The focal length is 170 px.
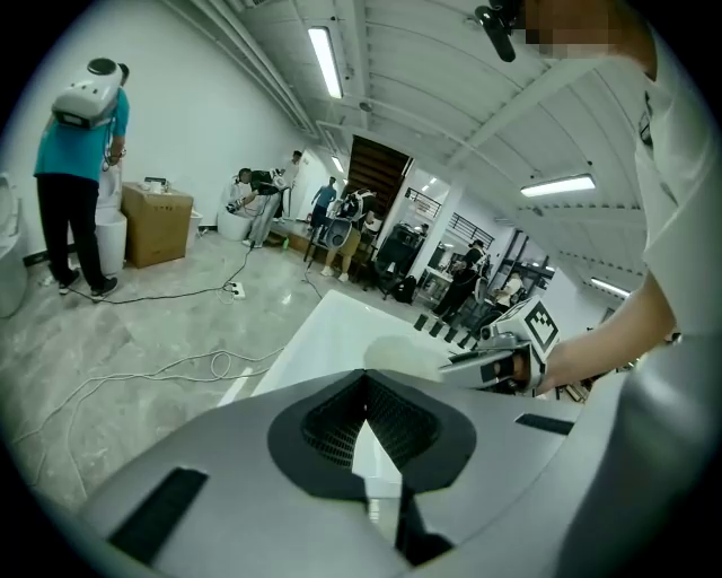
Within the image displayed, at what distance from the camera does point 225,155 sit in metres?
1.707

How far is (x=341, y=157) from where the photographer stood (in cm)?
404.0

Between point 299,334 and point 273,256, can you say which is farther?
point 273,256

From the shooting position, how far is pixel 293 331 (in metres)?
1.270

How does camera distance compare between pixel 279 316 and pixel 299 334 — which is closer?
pixel 299 334

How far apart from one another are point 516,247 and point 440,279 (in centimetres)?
743.6

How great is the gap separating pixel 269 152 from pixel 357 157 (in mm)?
1929

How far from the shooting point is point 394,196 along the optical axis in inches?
151.26

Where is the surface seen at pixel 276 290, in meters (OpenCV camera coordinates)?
(-0.874, 0.023, 1.655)

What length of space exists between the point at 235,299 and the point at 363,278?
225.5 centimetres

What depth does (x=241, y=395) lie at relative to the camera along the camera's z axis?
65.7 cm

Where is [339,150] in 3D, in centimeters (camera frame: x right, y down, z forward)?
(-58.8, -358.8, 370.8)

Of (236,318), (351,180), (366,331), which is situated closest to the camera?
(366,331)

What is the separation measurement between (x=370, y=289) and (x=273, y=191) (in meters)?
2.195

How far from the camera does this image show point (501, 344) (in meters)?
0.171

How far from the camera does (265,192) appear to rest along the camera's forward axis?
6.712ft

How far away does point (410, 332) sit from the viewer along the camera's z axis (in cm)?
82.2
